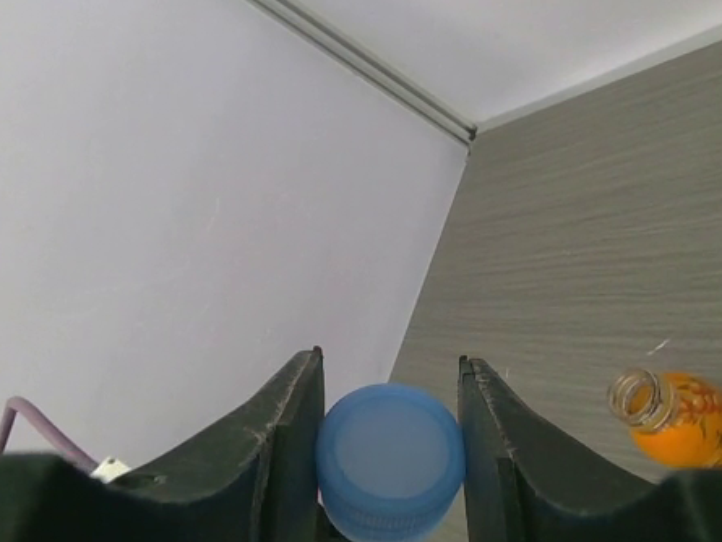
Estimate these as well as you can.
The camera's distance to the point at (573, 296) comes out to 64.0 cm.
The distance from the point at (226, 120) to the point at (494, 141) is 37.8 cm.
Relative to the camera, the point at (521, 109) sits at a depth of 90.0 cm.
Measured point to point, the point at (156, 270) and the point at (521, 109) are 54.4 cm apart.
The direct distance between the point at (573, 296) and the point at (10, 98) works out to 67.3 cm.
